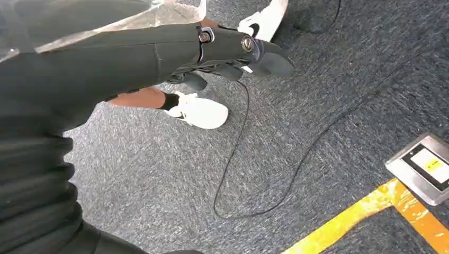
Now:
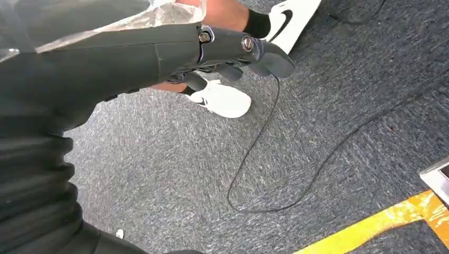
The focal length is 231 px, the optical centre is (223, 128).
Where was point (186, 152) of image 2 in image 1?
[169, 167]
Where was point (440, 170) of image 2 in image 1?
[402, 158]
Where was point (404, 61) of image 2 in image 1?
[361, 63]
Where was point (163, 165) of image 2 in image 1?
[147, 182]
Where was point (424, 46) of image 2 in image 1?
[376, 49]
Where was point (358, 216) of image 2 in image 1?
[336, 210]
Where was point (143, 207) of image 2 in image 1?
[130, 227]
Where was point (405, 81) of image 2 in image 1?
[364, 81]
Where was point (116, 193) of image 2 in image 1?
[101, 216]
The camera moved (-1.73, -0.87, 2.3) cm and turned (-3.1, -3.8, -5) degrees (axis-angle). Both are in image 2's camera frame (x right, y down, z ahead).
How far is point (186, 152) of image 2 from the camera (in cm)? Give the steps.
In image 1: (169, 167)
Lens distortion: small
Without the rotation = (169, 167) rotated by (3.1, 3.8, 5) degrees = (183, 150)
Parallax in x = 183 - 186 = -3 px, too small to triangulate
Estimated depth ≈ 93.2 cm
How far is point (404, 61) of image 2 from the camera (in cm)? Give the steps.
In image 1: (361, 63)
Lens distortion: small
Without the rotation = (361, 63) rotated by (3.1, 3.8, 5) degrees = (391, 60)
Parallax in x = 391 - 404 = -13 px
Pixels from centre = 391 - 223 = 168 px
Depth = (focal length * move right - pixels from centre * move ahead) / parallax = (231 * (-1.73) - 168 * 2.3) / (-13) = (-399.63 - 386.4) / (-13) = -786.03 / (-13) = 60.5 cm
